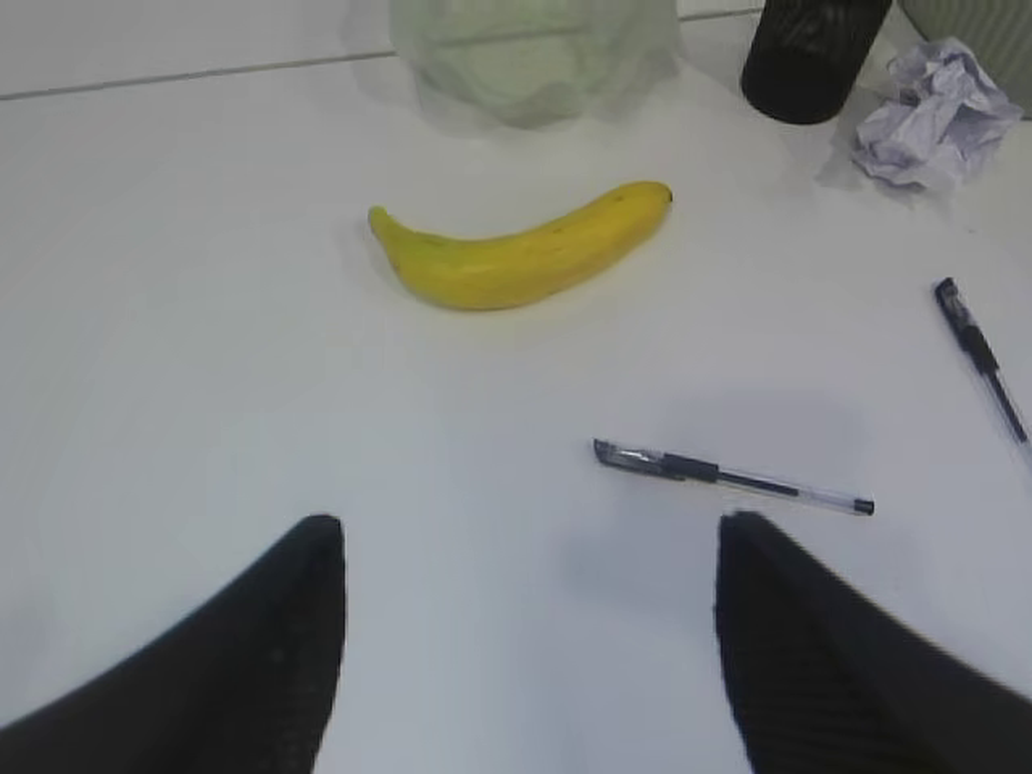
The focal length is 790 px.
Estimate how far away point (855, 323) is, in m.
0.49
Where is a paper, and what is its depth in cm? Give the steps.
Position in the image: (932, 137)
Opposite edges: (899, 96), (984, 163)
Size in pixels = √((984 − 899)² + (163 − 96)²) = 108 px
Actual size ≈ 7.2 cm
Depth = focal length × actual size / size in pixels = 790 × 7.2 / 108 = 52.7 cm
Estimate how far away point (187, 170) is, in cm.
52.9
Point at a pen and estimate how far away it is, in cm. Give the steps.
Position in the image: (969, 334)
Opposite edges: (940, 282), (1026, 441)
Size in pixels = √((1026 − 940)² + (441 − 282)²) = 181 px
Actual size ≈ 10.8 cm
Depth = focal length × actual size / size in pixels = 790 × 10.8 / 181 = 47.1 cm
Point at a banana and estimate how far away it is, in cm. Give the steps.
Position in the image: (518, 270)
Opposite edges: (391, 262), (646, 238)
Size in pixels = √((646 − 391)² + (262 − 238)²) = 256 px
Actual size ≈ 16.0 cm
Depth = focal length × actual size / size in pixels = 790 × 16.0 / 256 = 49.4 cm
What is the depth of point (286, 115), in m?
0.56
